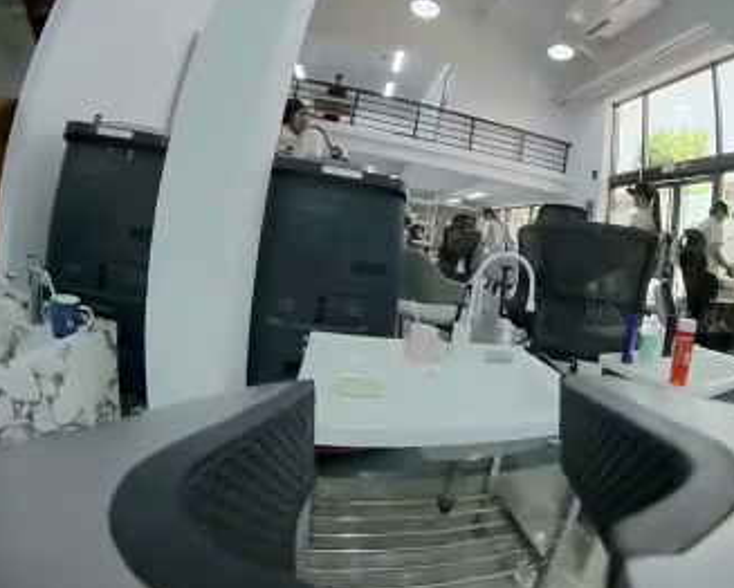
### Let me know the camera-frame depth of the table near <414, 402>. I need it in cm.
73.3cm.

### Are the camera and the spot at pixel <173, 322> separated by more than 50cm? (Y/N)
Y.

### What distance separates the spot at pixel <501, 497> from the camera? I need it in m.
1.126m.

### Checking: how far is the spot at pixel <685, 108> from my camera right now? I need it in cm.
359.2cm.

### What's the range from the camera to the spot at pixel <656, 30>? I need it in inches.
122.7in.

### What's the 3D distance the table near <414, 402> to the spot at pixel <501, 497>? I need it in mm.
745mm.

